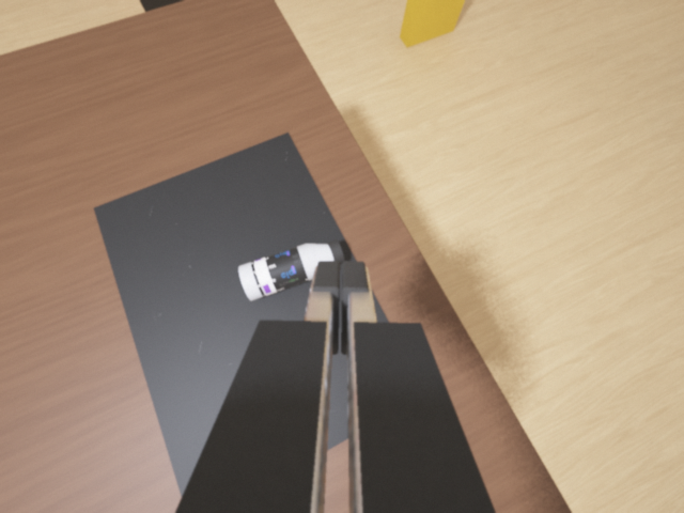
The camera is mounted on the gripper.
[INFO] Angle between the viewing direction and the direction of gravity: 17 deg
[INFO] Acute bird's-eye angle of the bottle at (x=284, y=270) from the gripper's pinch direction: 21 deg
